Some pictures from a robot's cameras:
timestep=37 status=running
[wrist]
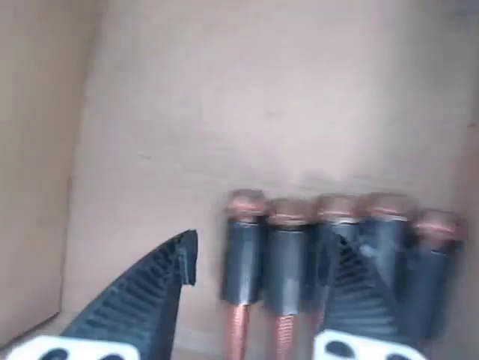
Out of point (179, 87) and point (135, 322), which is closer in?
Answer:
point (135, 322)
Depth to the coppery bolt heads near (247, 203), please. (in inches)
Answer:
6.5 in
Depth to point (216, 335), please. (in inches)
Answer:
7.1 in
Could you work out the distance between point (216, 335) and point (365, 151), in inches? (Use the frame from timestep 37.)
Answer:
4.8 in
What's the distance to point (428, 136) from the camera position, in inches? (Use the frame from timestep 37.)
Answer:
6.3 in
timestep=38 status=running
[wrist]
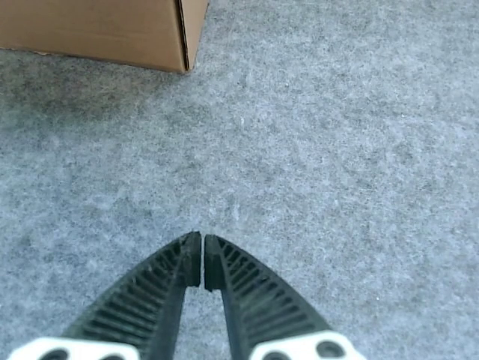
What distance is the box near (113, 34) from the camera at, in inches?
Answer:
6.4 in
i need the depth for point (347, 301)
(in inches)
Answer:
6.2 in
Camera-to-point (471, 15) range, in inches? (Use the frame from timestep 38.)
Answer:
8.4 in
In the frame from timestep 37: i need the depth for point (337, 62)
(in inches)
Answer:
6.6 in
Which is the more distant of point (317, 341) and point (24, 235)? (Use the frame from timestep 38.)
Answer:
point (24, 235)
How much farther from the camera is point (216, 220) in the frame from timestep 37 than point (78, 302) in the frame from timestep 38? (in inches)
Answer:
1.2 in
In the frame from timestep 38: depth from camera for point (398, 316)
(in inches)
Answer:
6.1 in
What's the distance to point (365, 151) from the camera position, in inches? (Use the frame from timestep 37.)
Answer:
6.5 in
